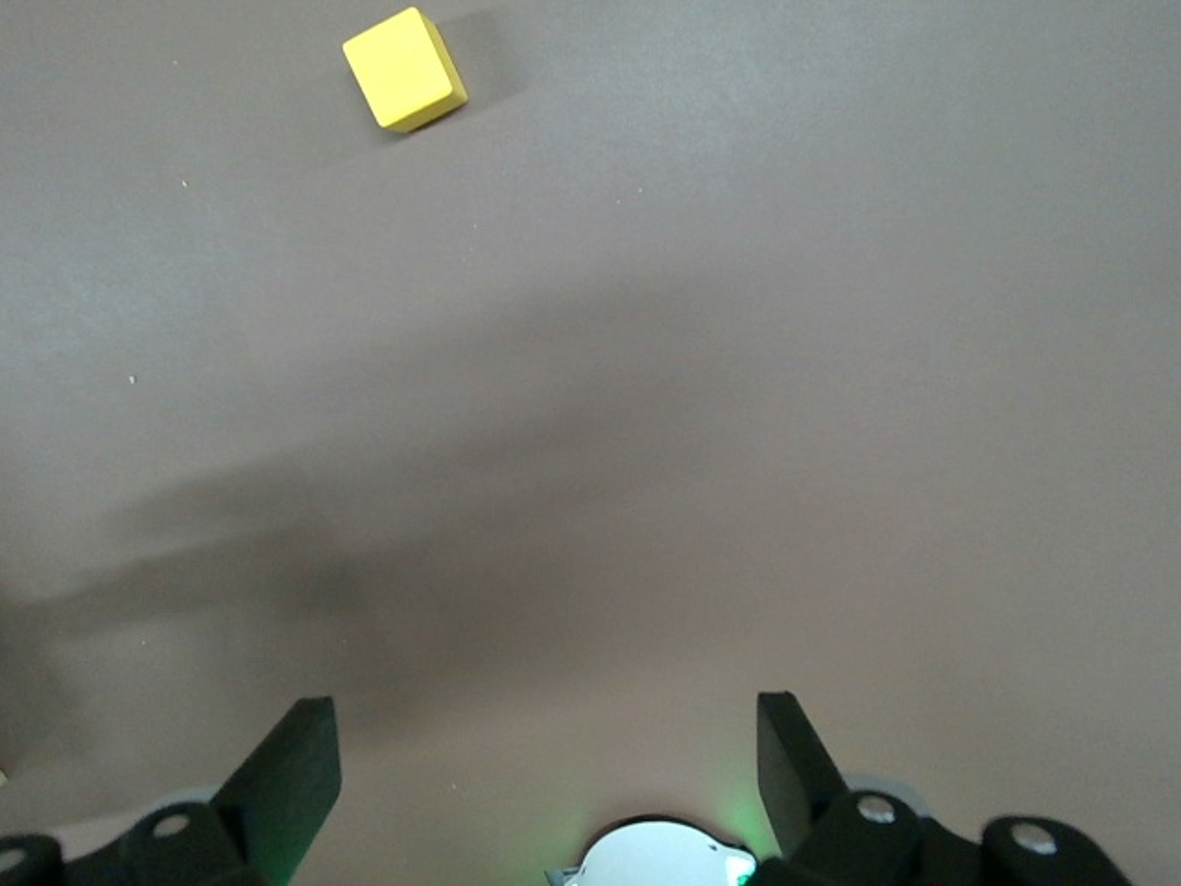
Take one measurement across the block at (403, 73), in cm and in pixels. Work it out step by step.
Physical size ≈ 5.6 cm
Opposite edges: (363, 93), (448, 51)
Apparent size = √((448 - 363)² + (93 - 51)²) = 95 px
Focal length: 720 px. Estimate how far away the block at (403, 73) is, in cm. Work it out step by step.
Distance = focal length × physical size / apparent size = 720 × 5.6 / 95 = 42.4 cm
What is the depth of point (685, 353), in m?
0.508
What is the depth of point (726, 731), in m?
0.619
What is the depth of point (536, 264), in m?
0.492
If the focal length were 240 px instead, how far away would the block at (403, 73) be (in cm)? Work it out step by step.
Distance = focal length × physical size / apparent size = 240 × 5.6 / 95 = 14.1 cm
